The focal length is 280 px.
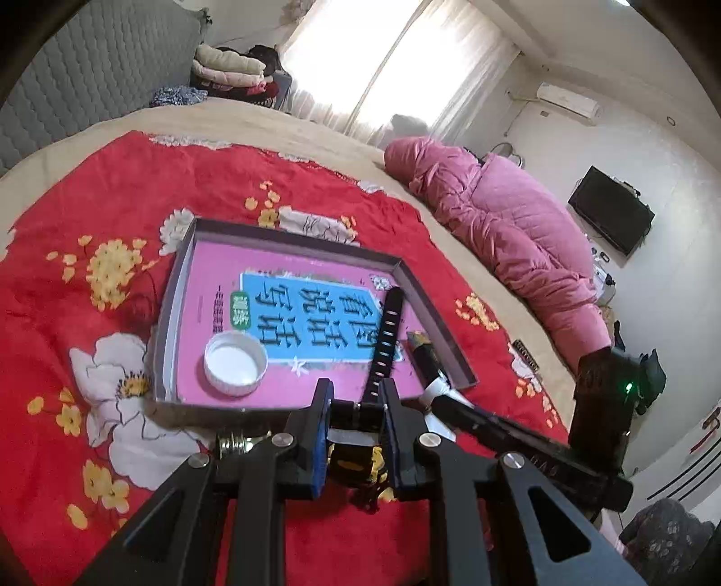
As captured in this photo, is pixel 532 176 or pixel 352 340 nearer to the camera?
pixel 352 340

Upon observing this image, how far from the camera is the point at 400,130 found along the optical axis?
2460 millimetres

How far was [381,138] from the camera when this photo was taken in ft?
8.219

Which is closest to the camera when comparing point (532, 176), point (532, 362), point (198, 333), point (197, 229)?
point (198, 333)

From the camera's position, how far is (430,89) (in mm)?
2163

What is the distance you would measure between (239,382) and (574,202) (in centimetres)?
278.0

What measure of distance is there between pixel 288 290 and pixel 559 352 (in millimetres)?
728

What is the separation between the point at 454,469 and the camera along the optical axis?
6.3 centimetres

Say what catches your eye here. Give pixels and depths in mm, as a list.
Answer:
- red floral bedspread (135, 189): 278 mm
- shallow grey cardboard box (435, 318): 348 mm
- pink quilted duvet (509, 226): 770 mm

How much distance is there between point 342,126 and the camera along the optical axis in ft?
7.585

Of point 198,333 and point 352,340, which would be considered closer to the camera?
point 198,333

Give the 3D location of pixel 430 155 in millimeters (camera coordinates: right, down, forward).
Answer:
(289, -633, 936)

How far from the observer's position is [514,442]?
131 mm

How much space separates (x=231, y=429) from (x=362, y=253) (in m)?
0.294

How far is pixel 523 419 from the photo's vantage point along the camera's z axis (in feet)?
1.082

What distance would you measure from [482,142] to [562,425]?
11.276ft

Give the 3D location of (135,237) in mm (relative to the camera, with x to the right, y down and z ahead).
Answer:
(-249, -87, 227)

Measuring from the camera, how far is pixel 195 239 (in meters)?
0.274
